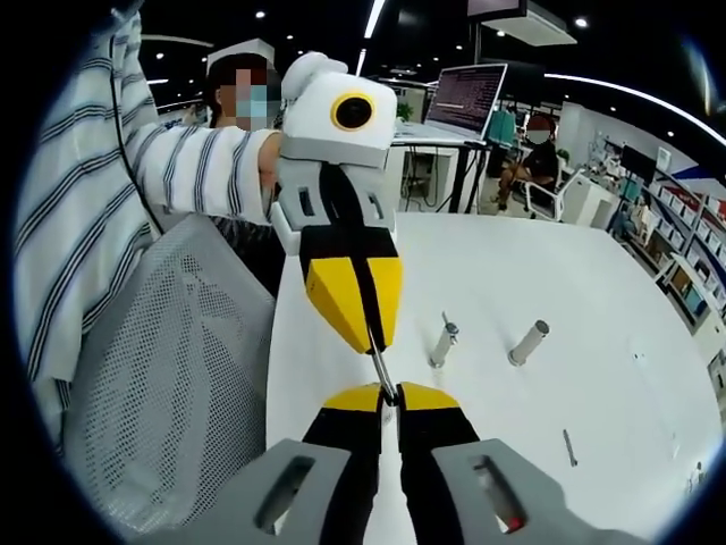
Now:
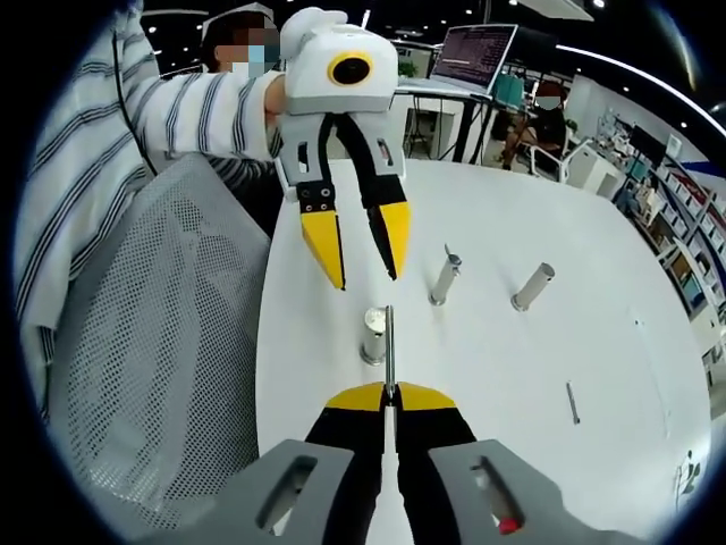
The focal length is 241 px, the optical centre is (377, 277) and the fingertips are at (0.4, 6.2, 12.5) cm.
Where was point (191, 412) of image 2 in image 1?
[204, 459]
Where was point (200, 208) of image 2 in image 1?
[206, 267]
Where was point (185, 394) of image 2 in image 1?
[199, 443]
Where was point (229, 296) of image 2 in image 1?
[238, 355]
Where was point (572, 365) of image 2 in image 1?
[569, 410]
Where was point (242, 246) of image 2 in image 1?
[248, 307]
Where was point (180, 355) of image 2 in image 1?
[193, 408]
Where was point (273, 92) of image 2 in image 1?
[267, 151]
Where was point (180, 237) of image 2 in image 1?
[188, 296]
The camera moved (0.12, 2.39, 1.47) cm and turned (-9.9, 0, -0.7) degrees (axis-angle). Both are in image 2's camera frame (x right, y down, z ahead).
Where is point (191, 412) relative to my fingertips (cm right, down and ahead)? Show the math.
Match in image 1: (204, 459)
Lens distortion: too large to triangulate
Depth by eye ≈ 13.8 cm
Right of the camera ≈ -16.4 cm
Down from the camera ≈ 11.8 cm
Offset = (right, down, depth) − fingertips = (-16.4, 11.8, 13.8) − (0.4, 6.2, 12.5) = (-16.8, 5.6, 1.3) cm
Would the fingertips close on that exact spot? no
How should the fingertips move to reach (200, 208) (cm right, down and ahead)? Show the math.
Match in image 1: (206, 267)
Lens distortion: too large to triangulate
Depth by eye ≈ 19.9 cm
Right of the camera ≈ -19.0 cm
Down from the camera ≈ -7.5 cm
Offset = (right, down, depth) − fingertips = (-19.0, -7.5, 19.9) − (0.4, 6.2, 12.5) = (-19.4, -13.7, 7.4) cm
Would the fingertips close on that exact spot? no
